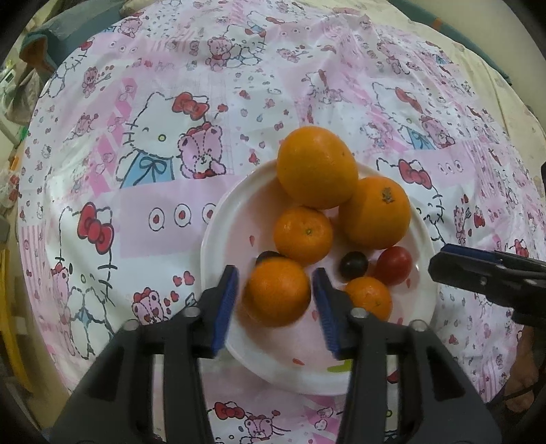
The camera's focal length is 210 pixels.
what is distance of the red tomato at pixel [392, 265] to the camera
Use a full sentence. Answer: From where the picture was taken, the red tomato at pixel [392, 265] is about 14.1 cm away.
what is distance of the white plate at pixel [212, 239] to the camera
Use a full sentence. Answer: From where the picture was taken, the white plate at pixel [212, 239] is about 14.1 cm away.
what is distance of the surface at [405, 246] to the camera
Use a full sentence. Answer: From where the picture was taken, the surface at [405, 246] is about 17.1 cm away.
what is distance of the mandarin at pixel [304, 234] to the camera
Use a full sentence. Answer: From where the picture was taken, the mandarin at pixel [304, 234] is about 14.4 cm away.
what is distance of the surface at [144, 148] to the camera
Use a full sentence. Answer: From where the picture was taken, the surface at [144, 148] is about 16.7 cm away.
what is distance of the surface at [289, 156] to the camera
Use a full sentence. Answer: From where the picture was taken, the surface at [289, 156] is about 13.4 cm away.
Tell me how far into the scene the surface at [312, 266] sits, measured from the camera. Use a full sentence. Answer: The depth of the surface at [312, 266] is 16.3 cm.
